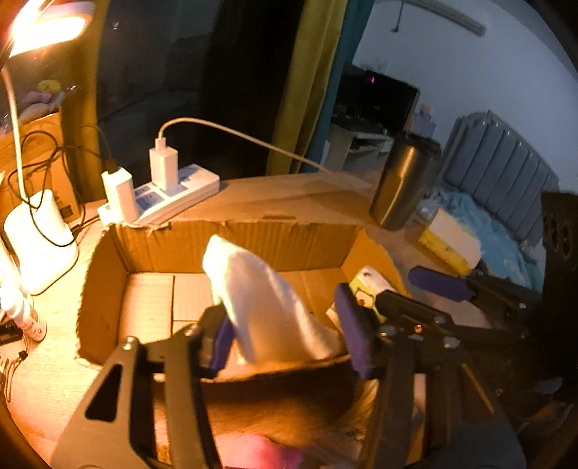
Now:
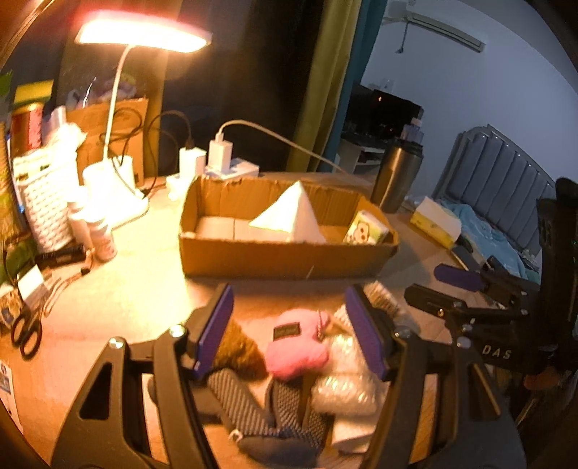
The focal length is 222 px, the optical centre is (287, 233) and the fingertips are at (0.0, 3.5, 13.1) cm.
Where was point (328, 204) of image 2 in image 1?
[310, 244]
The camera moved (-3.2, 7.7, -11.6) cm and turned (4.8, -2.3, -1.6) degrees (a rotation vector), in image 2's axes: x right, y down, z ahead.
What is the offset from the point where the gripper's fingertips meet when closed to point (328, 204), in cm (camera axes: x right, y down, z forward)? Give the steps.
In image 1: (310, 244)
Lens distortion: small
Without the rotation = (310, 244) rotated by (-4.8, 2.3, 1.6) degrees = (319, 264)
Parallax in y = 264 - 204 = 60 px
Pixels from centre = 264 - 233 = 31 px
Depth = (focal length × move down - pixels from centre × move ahead) / parallax = (222 × 7.7 - 31 × (-11.6)) / 60 = (1709.4 - (-359.6)) / 60 = 2069 / 60 = 34.5 cm
Right of the camera ≈ 6.5 cm
Down from the camera ≈ -4.7 cm
From the fingertips = (right, down, depth) - fingertips = (6.5, -4.7, 34.5) - (0.0, 3.5, 13.1) = (6.5, -8.2, 21.4) cm
If I closed now, would that point be between the fingertips? no
